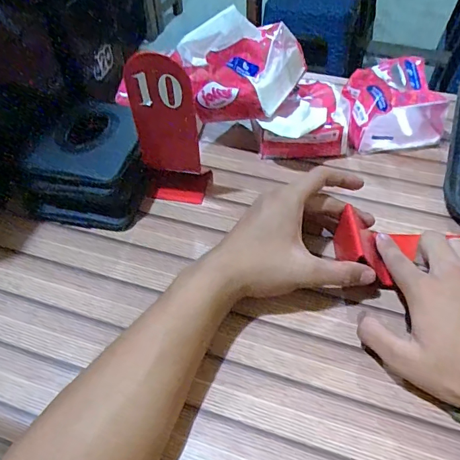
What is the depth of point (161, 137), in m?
0.405
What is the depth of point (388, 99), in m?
0.476
